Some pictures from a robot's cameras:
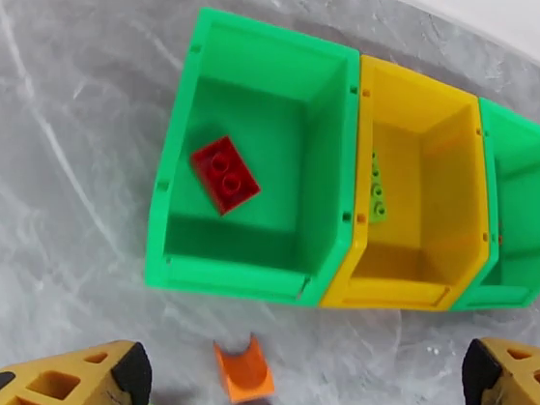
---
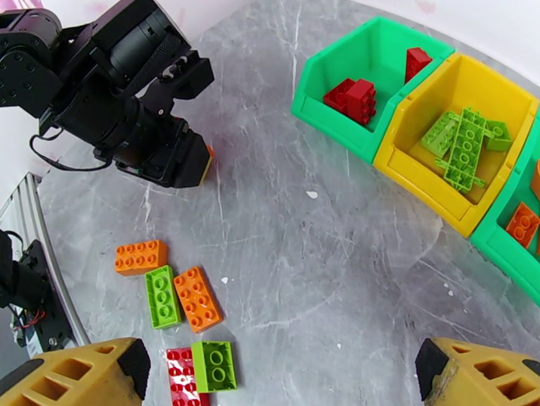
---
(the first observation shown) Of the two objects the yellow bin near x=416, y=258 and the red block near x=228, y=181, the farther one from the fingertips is the yellow bin.
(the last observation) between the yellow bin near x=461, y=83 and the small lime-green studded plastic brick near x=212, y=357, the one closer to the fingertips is the small lime-green studded plastic brick.
